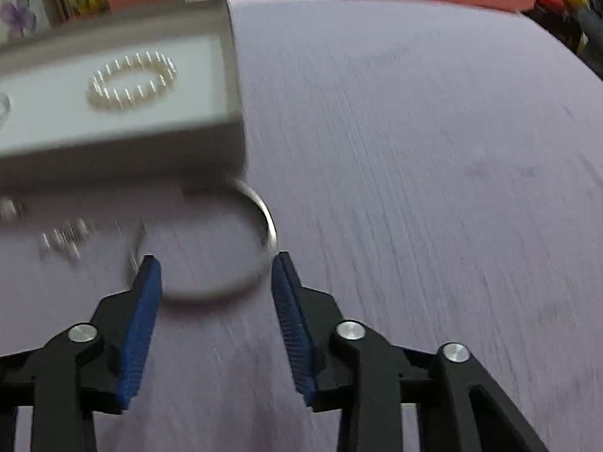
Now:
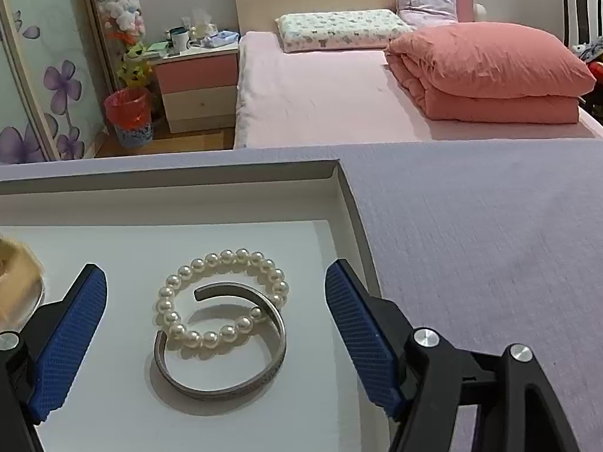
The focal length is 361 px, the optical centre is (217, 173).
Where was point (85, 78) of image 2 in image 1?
[39, 10]
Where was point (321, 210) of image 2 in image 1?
[214, 31]
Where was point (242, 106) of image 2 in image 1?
hidden
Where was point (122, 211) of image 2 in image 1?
[68, 53]
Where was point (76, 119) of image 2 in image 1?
hidden
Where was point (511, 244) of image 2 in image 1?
[373, 50]
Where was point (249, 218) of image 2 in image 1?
[160, 42]
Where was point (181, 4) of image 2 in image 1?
out of view
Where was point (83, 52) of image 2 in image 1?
out of view
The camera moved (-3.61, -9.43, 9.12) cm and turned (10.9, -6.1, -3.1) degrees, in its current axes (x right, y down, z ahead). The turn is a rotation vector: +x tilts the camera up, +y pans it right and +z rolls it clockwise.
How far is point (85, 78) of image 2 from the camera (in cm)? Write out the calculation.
Same point in image 1: (39, 10)
Lens distortion: too large to triangulate
Depth ≈ 196.1 cm
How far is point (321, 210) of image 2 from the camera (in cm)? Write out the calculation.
Same point in image 1: (214, 31)
Lens distortion: too large to triangulate
Depth ≈ 24.7 cm
